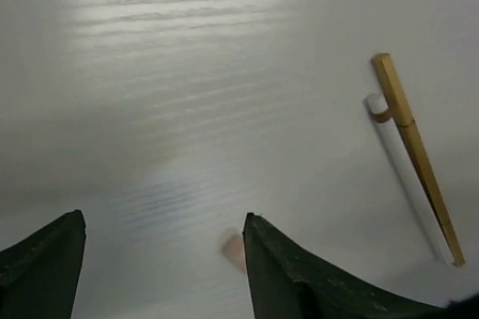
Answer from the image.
Is the gold stick @ column 384, row 65 close enough for the gripper's fingertips, given they can travel 2.8 inches at most?
A: Yes
B: No
Answer:
B
Does the white stick @ column 376, row 103 lie to the left of the claw here?
A: No
B: Yes
Answer:
A
